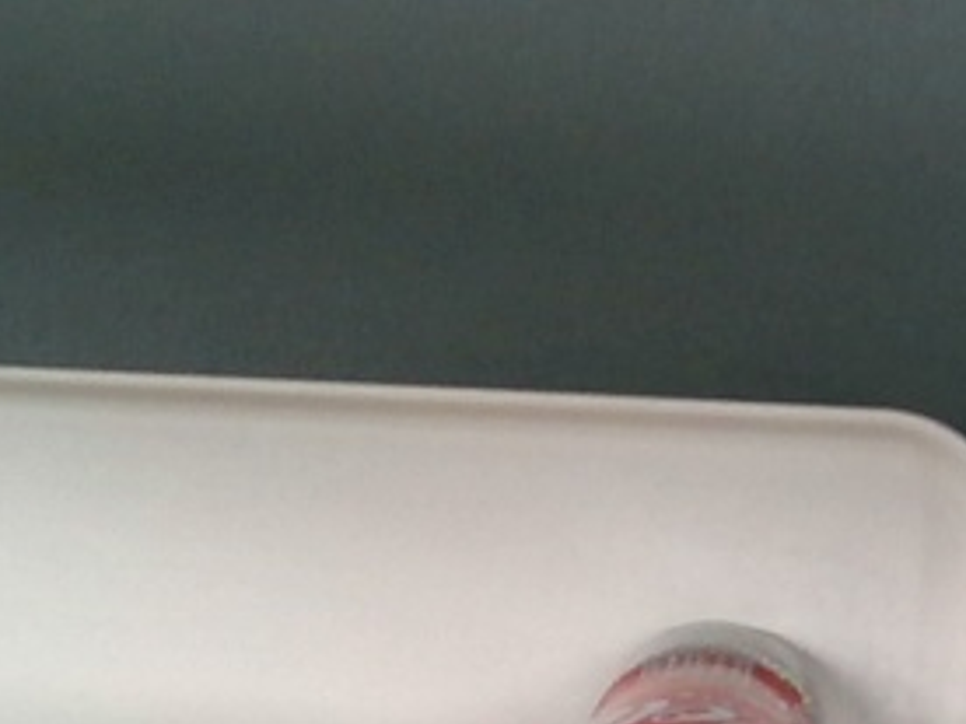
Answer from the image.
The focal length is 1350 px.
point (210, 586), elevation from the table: 0.0 centimeters
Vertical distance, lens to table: 33.2 centimeters
